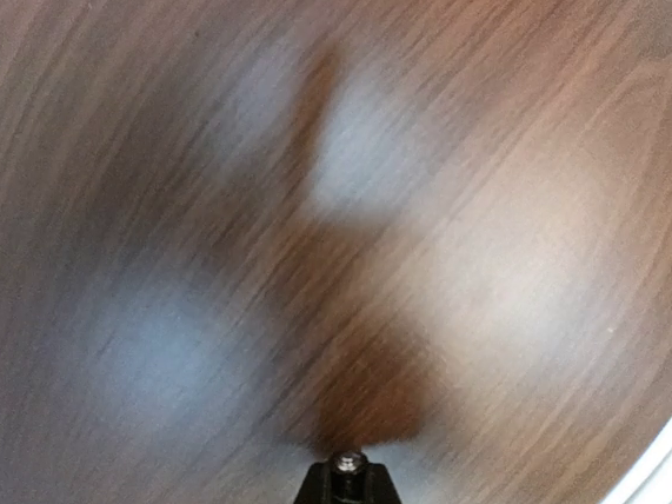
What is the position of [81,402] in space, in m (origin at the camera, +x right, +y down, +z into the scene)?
(-0.082, 0.047, 0.103)

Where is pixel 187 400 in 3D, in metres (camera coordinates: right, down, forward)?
(-0.042, 0.042, 0.101)

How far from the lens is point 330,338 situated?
98 millimetres

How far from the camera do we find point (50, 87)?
9.5 cm

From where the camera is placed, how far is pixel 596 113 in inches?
3.57

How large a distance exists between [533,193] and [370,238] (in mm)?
45

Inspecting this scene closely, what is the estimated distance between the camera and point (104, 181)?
0.317 feet

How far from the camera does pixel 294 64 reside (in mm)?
92

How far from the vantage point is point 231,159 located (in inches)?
3.75

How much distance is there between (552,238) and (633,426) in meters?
0.07

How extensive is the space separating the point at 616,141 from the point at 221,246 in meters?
0.11

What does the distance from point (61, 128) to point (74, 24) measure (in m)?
0.04

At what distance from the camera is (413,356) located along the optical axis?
3.86 inches

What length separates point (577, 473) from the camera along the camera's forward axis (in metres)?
0.10

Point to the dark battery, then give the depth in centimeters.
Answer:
(347,462), 8.7 centimeters
